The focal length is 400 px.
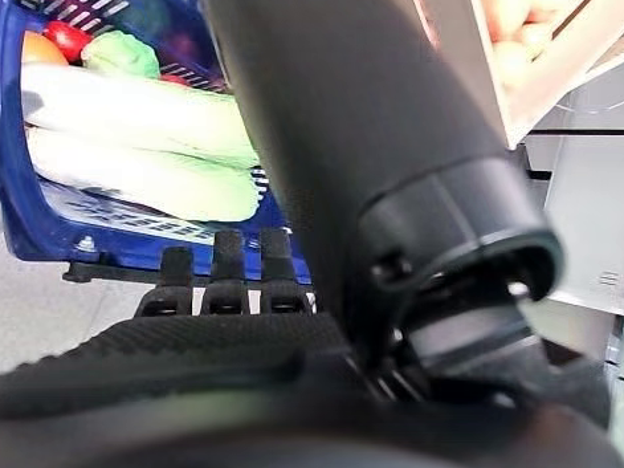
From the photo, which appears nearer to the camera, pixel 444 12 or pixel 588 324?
pixel 444 12

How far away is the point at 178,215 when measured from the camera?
501 millimetres

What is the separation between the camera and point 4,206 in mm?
223

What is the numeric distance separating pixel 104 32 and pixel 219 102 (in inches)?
6.52

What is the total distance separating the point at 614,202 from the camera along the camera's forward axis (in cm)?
156.0

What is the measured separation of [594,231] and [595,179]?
198 mm

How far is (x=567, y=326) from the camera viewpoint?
1712 mm

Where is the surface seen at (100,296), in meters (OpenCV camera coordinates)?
(-0.332, 0.098, 0.607)

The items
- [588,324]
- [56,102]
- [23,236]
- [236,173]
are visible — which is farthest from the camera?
[588,324]

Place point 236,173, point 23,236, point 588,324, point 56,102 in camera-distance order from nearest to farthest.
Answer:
point 23,236, point 56,102, point 236,173, point 588,324

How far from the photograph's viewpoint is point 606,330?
164.1 cm

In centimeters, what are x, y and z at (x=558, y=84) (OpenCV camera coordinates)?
(28.5, -17.6, 49.2)

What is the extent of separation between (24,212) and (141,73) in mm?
283

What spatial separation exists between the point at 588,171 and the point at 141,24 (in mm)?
1724

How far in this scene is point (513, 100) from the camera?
50.8 cm

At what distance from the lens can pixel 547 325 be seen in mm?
1750

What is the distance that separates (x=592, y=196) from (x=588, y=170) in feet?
0.346

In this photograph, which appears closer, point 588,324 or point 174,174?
point 174,174

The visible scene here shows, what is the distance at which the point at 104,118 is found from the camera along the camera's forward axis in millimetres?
401

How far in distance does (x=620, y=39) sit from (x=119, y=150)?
2.021ft

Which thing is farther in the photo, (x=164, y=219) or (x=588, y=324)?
(x=588, y=324)

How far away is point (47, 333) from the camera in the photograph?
1.815ft

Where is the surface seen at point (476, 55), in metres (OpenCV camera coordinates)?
(0.166, -0.184, 0.420)
